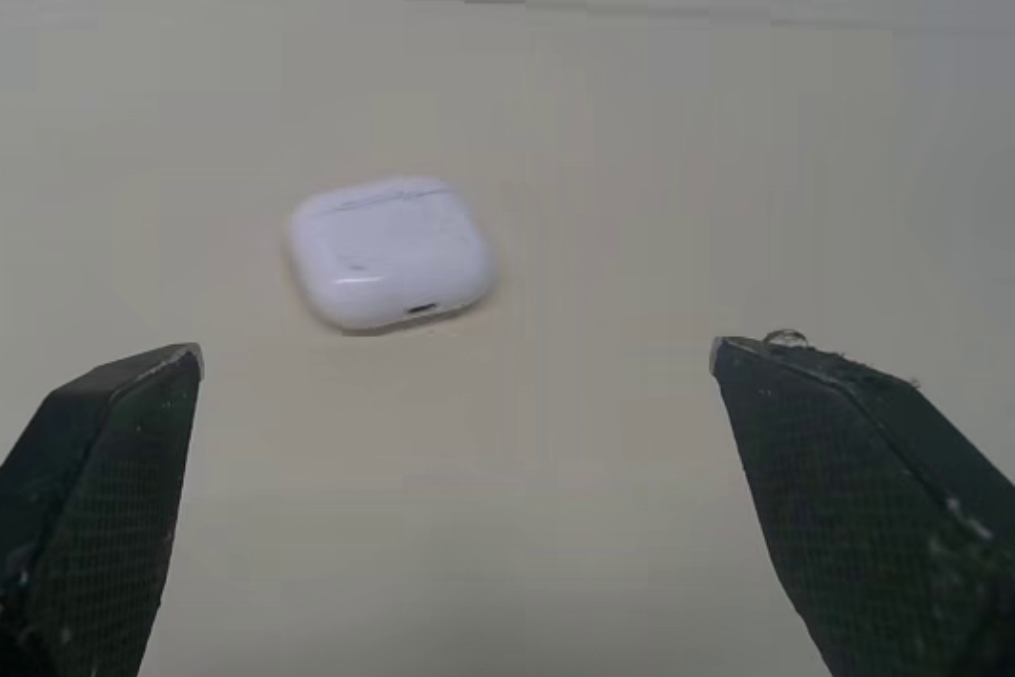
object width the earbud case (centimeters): 5.3
